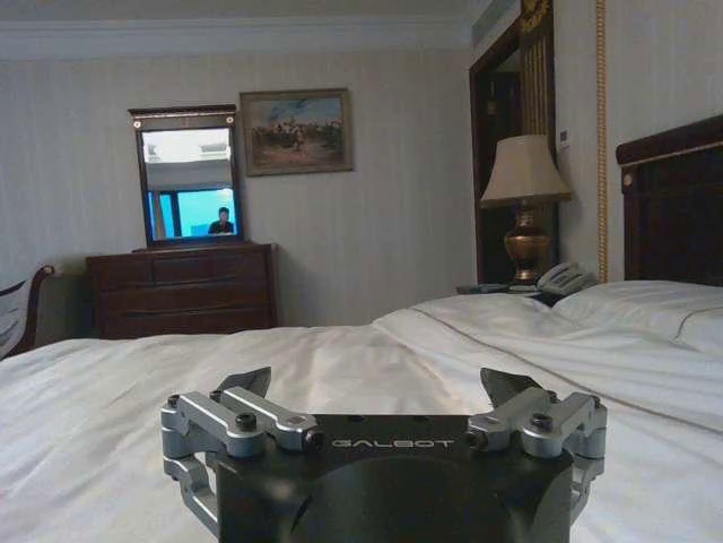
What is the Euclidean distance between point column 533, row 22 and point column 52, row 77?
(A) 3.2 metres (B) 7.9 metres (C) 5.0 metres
(A)
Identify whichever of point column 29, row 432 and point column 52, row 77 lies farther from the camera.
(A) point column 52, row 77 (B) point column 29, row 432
(A)
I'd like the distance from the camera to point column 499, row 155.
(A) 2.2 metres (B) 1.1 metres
(A)
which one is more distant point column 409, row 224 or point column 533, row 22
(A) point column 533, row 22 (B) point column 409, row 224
(B)
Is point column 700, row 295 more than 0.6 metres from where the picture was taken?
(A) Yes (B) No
(A)
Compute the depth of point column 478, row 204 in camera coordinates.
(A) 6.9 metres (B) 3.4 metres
(B)
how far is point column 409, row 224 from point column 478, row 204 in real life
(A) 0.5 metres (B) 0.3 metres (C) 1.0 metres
(A)
